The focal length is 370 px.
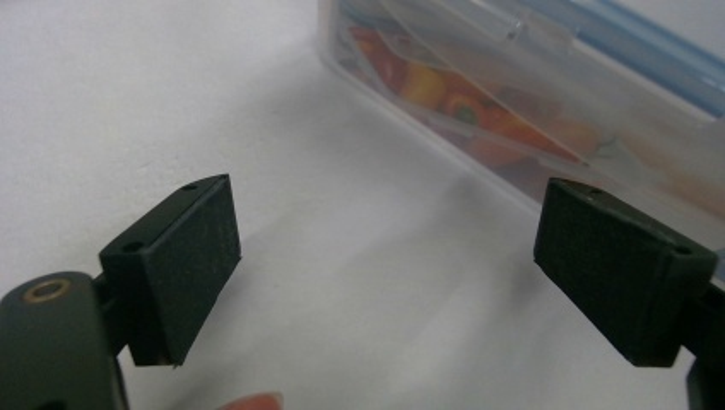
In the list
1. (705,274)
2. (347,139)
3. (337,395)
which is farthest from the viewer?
(347,139)

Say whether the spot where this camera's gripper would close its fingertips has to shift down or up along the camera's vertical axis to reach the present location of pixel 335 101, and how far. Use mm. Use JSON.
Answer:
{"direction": "up", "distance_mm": 43}

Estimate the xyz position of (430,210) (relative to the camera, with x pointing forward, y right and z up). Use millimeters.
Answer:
(154, 28, -2)

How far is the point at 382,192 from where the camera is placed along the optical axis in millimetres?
154

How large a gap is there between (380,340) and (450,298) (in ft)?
0.102

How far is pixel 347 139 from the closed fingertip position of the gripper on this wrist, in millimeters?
62

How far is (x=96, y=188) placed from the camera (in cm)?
13.8

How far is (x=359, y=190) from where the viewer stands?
0.153m

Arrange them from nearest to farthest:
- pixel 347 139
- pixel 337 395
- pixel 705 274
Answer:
pixel 705 274
pixel 337 395
pixel 347 139

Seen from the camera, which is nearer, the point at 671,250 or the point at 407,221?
the point at 671,250

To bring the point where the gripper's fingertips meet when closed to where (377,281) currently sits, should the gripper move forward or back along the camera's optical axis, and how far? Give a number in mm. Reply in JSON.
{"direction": "forward", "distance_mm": 29}

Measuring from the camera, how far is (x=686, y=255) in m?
0.068

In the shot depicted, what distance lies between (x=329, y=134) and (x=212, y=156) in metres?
0.049

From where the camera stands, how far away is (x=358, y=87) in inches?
6.93

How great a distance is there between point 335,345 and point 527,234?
0.090 meters

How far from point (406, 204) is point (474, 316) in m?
0.051

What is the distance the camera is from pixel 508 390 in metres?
0.127

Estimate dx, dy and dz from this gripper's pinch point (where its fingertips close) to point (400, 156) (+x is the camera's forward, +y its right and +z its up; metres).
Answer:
(0.056, 0.012, 0.017)

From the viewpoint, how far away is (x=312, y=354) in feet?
0.403

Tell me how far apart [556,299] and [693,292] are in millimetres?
75

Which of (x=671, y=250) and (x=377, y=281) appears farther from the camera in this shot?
(x=377, y=281)

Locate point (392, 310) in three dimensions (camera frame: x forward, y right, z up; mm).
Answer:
(133, 11, -38)

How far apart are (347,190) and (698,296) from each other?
0.110 metres

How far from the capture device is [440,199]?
15.7cm

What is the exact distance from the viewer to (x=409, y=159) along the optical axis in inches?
6.44

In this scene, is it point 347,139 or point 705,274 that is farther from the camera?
point 347,139

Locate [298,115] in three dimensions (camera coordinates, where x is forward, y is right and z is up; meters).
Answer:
(0.165, -0.029, 0.040)
